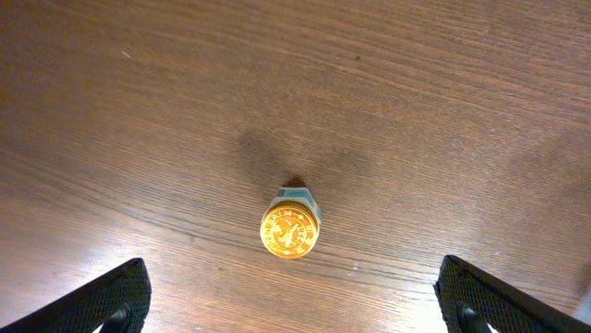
What distance separates pixel <216, 226> from the camera? 0.270 m.
What distance separates pixel <127, 37> from the camera? 0.249 m.
What distance separates pixel <566, 136> from the camera? 0.234 m.
What distance separates pixel <449, 305> from the camera? 0.089 m.
What distance separates pixel <66, 290> from the camera? 0.296 m.
What distance separates pixel <42, 240> from the camera? 0.289 m.
